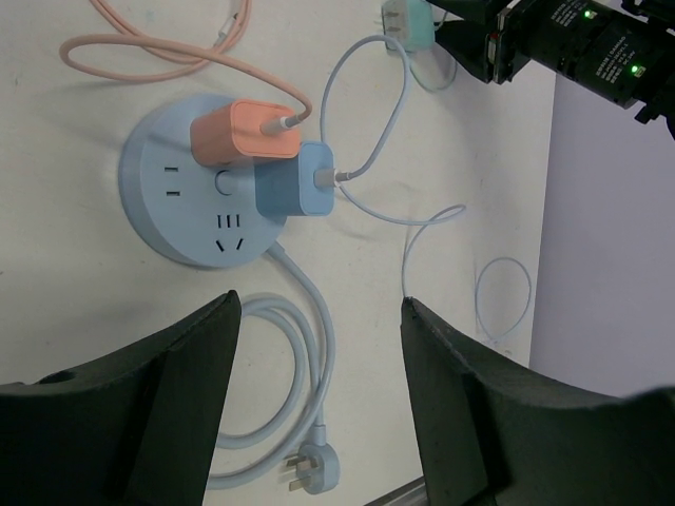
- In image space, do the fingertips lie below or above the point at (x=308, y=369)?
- Above
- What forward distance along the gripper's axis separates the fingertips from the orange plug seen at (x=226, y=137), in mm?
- Approximately 89mm
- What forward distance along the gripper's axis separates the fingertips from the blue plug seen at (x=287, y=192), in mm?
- Approximately 96mm
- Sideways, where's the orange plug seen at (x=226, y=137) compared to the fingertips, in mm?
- 48mm to the left
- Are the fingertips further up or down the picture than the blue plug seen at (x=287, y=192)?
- Down
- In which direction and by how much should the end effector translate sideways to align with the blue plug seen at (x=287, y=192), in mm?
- 23mm to the left
